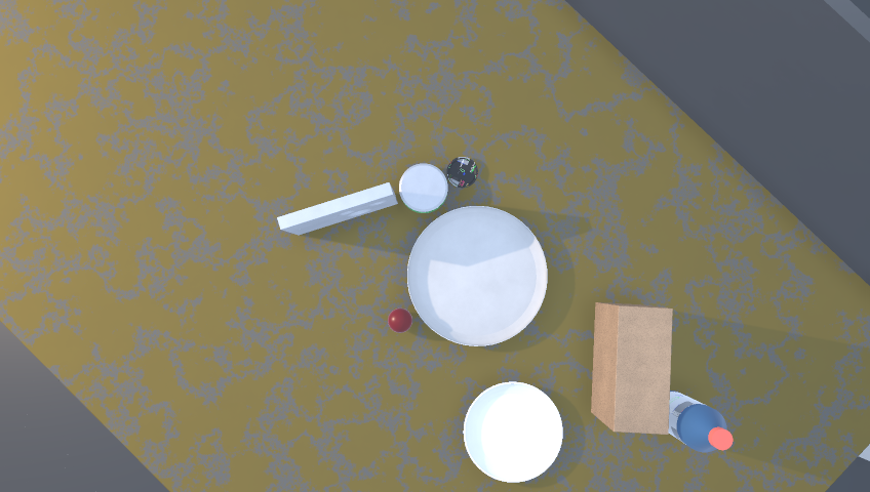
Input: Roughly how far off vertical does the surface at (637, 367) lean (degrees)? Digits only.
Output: 90
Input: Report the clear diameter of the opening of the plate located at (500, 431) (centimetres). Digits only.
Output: 16.6
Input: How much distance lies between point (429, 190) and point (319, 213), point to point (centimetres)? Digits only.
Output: 20.4
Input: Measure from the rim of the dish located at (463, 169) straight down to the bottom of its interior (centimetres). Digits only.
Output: 0.6
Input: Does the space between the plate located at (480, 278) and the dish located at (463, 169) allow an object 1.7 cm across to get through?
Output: Yes
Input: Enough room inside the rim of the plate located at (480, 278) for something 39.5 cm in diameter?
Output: No
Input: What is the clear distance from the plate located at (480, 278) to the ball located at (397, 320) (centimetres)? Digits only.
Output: 1.1
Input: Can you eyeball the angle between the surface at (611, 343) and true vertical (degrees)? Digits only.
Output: 0
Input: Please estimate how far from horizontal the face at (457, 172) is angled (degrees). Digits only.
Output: 0
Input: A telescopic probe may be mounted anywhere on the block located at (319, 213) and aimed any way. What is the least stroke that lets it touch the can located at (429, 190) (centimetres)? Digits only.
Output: 0.9
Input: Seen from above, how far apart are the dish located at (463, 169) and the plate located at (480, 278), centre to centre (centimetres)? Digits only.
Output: 18.5
